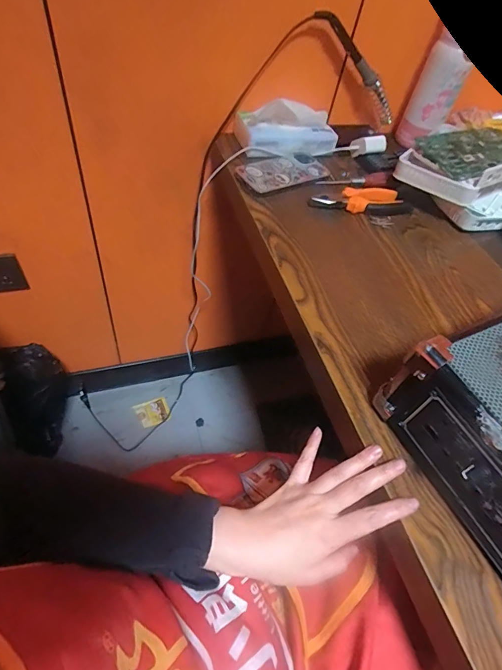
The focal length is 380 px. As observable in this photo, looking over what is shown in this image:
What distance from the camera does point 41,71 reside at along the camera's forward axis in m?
0.356

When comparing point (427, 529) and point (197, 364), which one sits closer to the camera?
point (427, 529)

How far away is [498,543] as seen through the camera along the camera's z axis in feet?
0.914

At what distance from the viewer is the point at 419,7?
1.840 ft

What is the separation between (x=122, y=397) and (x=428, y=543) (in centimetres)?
96.0

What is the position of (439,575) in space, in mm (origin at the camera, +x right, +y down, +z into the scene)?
(142, 181, 289)

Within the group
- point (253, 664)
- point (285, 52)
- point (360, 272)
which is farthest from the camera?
point (285, 52)

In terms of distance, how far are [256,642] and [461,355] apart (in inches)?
10.65

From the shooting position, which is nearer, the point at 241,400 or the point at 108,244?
the point at 108,244

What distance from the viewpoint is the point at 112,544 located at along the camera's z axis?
301 mm

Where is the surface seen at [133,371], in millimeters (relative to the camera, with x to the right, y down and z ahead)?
(-341, 106, 1109)

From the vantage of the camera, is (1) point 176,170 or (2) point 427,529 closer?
(2) point 427,529

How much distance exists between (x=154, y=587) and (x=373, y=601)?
0.682 ft

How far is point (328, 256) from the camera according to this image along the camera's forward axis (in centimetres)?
49.2

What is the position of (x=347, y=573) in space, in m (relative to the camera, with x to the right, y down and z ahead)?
(0.097, 0.240, 0.386)

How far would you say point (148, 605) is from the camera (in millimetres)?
272

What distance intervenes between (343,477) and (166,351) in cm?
83.1

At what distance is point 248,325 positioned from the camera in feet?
3.616

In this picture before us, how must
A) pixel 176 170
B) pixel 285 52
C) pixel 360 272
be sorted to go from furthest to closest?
pixel 176 170, pixel 285 52, pixel 360 272

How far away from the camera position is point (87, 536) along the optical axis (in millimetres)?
297

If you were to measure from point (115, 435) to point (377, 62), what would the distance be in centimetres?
101.9

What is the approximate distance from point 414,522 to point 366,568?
113mm

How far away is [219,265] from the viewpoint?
894 millimetres
